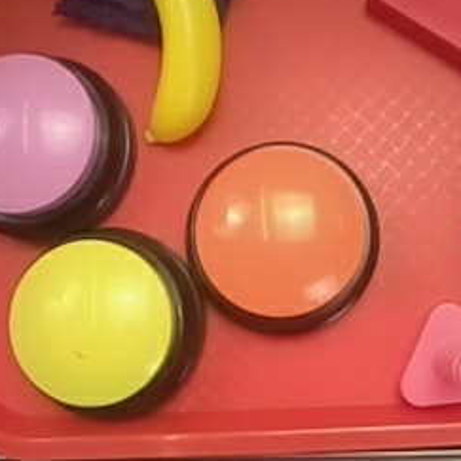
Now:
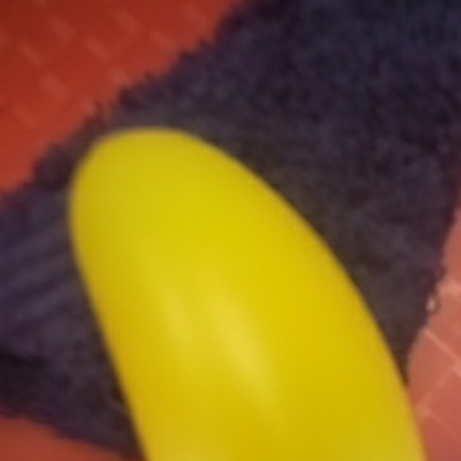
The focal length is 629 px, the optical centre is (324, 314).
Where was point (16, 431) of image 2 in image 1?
[111, 37]
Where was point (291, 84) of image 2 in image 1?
out of view
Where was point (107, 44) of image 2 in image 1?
out of view
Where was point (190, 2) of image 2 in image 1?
out of view
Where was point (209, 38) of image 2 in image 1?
out of view
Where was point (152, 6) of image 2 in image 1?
out of view
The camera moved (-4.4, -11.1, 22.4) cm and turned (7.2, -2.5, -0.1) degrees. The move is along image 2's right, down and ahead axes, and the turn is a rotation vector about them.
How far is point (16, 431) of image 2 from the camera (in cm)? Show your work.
Same point in image 1: (111, 37)
Lens distortion: too large to triangulate
Estimated depth ≈ 8.8 cm
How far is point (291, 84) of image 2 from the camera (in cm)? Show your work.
Same point in image 1: out of view, so can't triangulate
Estimated depth ≈ 8.0 cm
